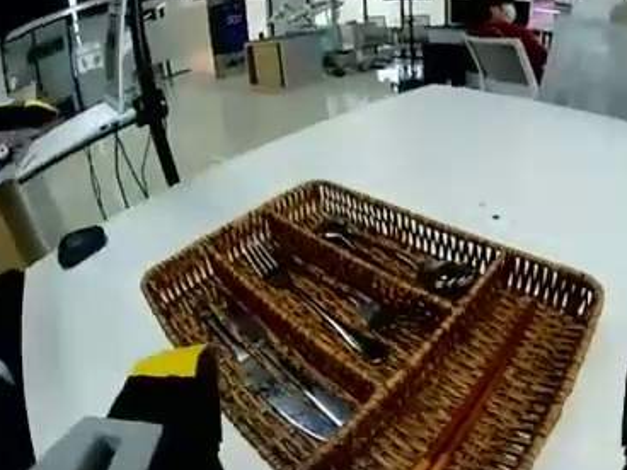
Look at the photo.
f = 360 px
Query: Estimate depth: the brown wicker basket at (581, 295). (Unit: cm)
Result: Close to 23.4cm.
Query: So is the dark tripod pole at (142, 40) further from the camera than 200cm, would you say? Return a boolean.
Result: False
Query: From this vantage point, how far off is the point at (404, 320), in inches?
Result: Looks like 11.8in.
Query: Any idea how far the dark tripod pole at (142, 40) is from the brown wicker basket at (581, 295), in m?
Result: About 0.870m.
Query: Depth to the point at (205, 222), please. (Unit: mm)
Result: About 523mm from the camera.
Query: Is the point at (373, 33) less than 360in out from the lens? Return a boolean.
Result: True
